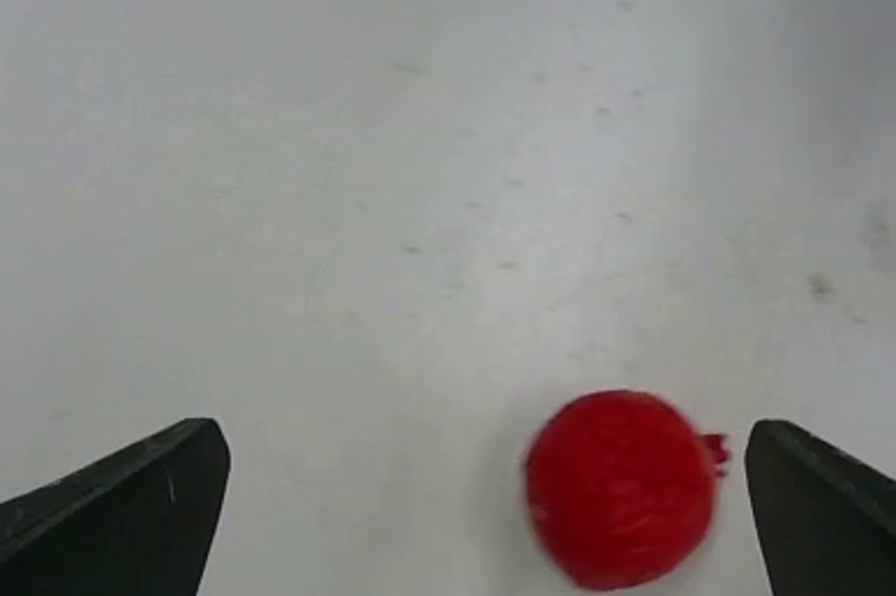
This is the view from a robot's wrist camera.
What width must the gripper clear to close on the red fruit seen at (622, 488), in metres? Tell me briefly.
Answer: About 0.063 metres across.
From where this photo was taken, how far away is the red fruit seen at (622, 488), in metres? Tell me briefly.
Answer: Close to 0.285 metres.
